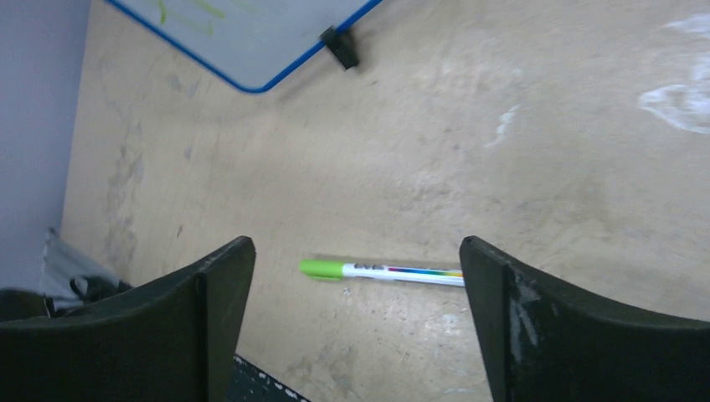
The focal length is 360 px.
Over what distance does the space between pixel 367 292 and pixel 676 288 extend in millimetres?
177

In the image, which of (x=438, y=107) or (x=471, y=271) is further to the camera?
(x=438, y=107)

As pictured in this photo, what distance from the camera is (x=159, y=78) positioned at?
17.47 inches

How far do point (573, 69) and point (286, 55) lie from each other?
0.198m

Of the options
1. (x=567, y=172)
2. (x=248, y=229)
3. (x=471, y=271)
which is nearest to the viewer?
(x=471, y=271)

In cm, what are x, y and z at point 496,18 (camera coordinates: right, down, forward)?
(8.5, -11.8, 22.6)

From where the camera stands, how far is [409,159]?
253 mm

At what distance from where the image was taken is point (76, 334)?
5.6 centimetres

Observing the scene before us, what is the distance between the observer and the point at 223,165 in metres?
0.365

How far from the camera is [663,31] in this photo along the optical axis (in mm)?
181

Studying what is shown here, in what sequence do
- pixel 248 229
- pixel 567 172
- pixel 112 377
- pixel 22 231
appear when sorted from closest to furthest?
pixel 112 377, pixel 567 172, pixel 248 229, pixel 22 231

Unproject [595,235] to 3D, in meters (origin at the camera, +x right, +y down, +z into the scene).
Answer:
(0.124, 0.016, 0.191)

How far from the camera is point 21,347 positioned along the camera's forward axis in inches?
1.85

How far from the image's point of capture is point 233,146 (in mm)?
358

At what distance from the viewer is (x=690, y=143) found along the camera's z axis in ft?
0.566

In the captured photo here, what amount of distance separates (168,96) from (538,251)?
16.91 inches

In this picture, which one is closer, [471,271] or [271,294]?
[471,271]

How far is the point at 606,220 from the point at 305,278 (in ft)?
0.700

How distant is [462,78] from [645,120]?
0.103m

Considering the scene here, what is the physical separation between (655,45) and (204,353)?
0.792 ft

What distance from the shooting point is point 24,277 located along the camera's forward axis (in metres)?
0.587

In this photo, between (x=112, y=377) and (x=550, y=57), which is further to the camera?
(x=550, y=57)

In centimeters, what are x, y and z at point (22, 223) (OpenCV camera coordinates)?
(-53.8, 2.7, 56.8)
